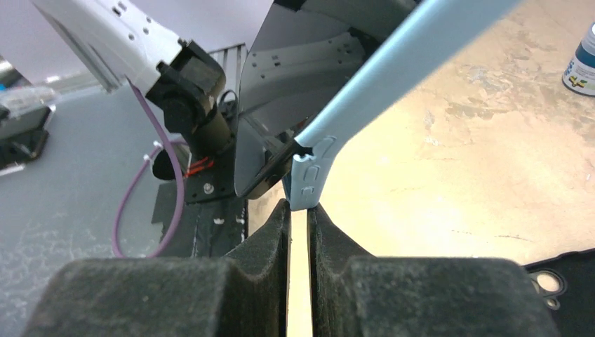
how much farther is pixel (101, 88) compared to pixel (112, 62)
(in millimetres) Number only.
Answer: 327
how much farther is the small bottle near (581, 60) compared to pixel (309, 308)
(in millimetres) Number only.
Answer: 70
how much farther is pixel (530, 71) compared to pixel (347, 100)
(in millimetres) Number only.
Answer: 355
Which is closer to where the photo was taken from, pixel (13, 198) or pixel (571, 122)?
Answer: pixel (571, 122)
